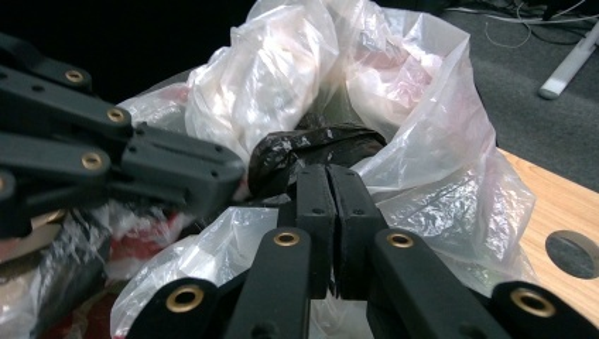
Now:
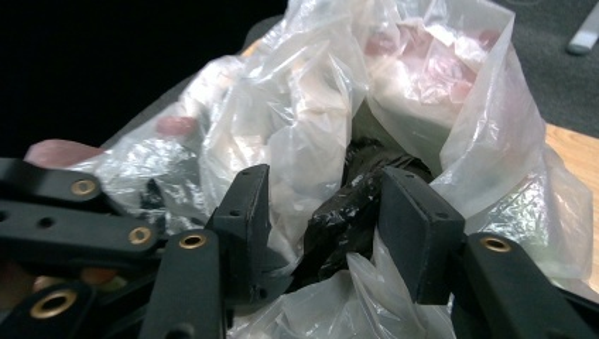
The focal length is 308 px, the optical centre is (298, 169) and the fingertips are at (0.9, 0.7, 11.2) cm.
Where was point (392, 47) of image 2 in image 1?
[377, 59]
